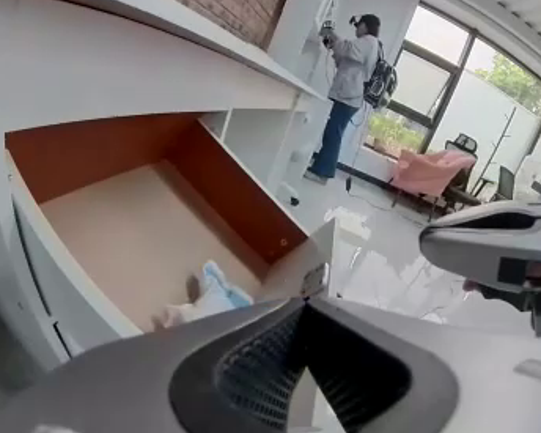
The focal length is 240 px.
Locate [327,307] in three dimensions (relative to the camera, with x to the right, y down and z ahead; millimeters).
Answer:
(24, 40, 99)

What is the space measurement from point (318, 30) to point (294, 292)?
6.650ft

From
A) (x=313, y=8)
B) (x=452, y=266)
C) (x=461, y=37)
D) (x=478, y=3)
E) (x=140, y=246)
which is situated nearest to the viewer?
(x=452, y=266)

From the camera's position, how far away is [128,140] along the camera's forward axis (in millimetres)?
273

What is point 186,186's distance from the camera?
413 millimetres

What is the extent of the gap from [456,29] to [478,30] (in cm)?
33.5

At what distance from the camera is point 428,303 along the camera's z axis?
1.39 meters

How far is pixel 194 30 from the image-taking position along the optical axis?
5.02 inches

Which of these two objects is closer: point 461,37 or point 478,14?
point 478,14

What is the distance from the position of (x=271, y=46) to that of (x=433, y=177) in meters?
2.08

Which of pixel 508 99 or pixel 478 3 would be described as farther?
pixel 508 99

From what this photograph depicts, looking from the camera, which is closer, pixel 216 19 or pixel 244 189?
pixel 244 189

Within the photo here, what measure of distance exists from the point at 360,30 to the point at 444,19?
1782 millimetres

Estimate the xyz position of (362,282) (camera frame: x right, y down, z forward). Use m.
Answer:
(0.544, 0.410, 1.366)

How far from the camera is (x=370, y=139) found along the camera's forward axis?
9.772 feet

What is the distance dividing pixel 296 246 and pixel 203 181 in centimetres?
19.6

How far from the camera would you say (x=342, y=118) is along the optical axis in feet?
6.34

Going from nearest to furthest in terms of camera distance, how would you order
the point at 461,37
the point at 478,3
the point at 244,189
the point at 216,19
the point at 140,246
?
the point at 140,246 → the point at 244,189 → the point at 216,19 → the point at 478,3 → the point at 461,37

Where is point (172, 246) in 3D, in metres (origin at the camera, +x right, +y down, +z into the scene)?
(-0.135, 0.042, 0.326)

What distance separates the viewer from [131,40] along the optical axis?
0.15 meters

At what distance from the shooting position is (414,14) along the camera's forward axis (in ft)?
6.87

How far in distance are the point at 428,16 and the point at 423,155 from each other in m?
1.91

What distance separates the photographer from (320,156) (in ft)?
7.18
